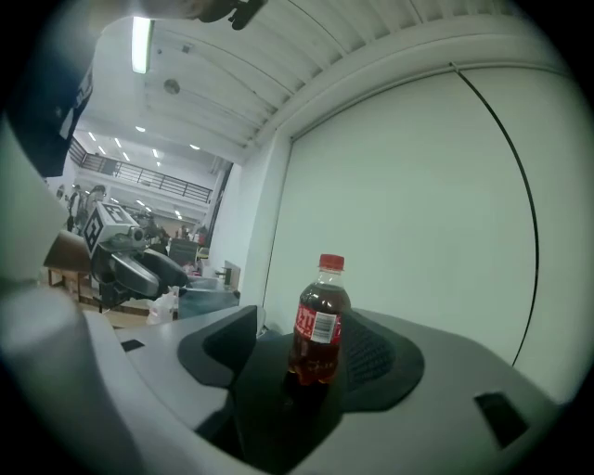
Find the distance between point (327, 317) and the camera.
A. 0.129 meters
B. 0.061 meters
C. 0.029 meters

A. 0.129 meters

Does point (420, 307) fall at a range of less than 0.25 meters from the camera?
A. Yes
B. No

B. No

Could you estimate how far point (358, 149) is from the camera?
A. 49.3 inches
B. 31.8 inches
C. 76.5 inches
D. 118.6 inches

B. 31.8 inches

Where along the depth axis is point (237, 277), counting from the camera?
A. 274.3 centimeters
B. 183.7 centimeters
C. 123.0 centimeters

C. 123.0 centimeters

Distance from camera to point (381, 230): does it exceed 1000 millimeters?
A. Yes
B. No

B. No

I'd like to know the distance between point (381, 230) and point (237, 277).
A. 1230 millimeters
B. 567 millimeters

A. 1230 millimeters

